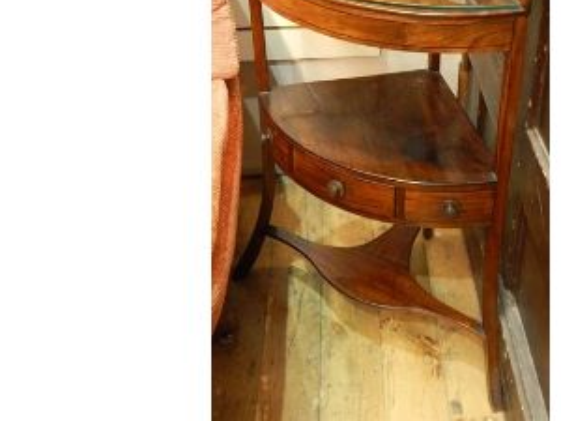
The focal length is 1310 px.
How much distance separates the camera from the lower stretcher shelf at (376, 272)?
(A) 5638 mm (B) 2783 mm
B
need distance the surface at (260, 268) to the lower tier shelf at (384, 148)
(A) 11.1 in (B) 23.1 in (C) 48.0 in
B
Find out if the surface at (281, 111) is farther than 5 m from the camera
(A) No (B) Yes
A
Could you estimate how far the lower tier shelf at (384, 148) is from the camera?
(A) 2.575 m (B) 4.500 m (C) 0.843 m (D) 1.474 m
A
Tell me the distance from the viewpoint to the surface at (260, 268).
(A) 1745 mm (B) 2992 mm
B
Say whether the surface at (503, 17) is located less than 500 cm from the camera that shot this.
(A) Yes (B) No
A
